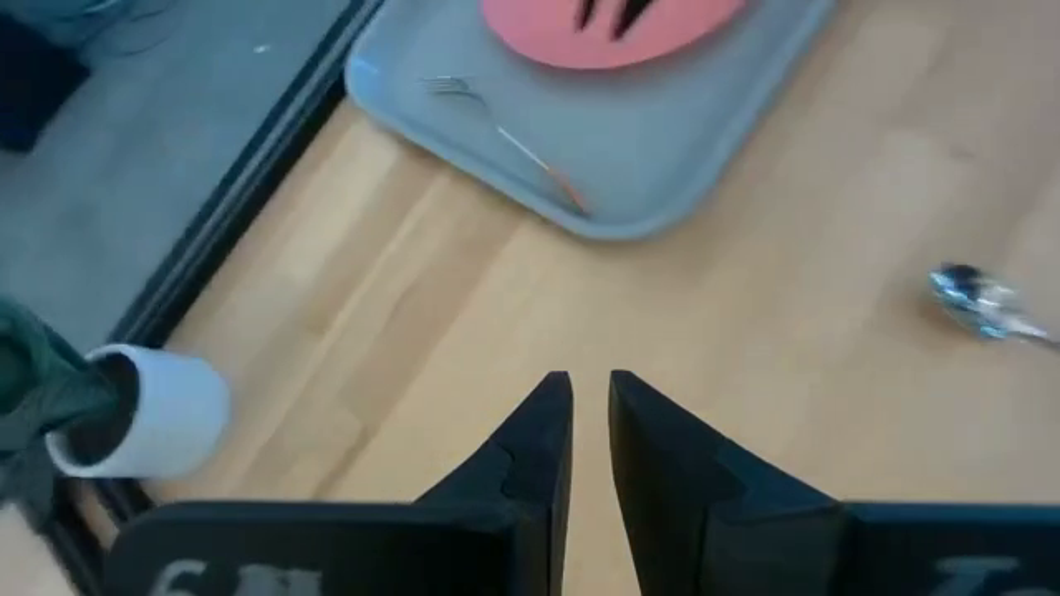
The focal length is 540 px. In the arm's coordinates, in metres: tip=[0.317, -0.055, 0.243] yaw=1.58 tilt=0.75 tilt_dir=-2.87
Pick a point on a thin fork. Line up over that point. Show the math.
Thin fork: pixel (537, 161)
Spot straight below the gripper: (647, 471)
Gap right in the picture: about -0.067 m
Gap up in the picture: about 0.236 m
Picture right, in the arm's axes = (cos(yaw), sin(yaw)) = (cos(1.58), sin(1.58)) = (-0.009, 1.000)
Picture up, in the arm's axes = (-sin(yaw), cos(yaw)) = (-1.000, -0.009)
Move = gap right * picture right + gap up * picture up = -0.067 * (-0.009, 1.000) + 0.236 * (-1.000, -0.009) = (-0.235, -0.069) m
New position = tip + move = (0.317, -0.055) + (-0.235, -0.069) = (0.082, -0.124) m
Distance to move = sqrt((-0.235)^2 + (-0.069)^2) = 0.245 m
Already lined up (within 0.02 m)? 0.245 >= 0.02, so no
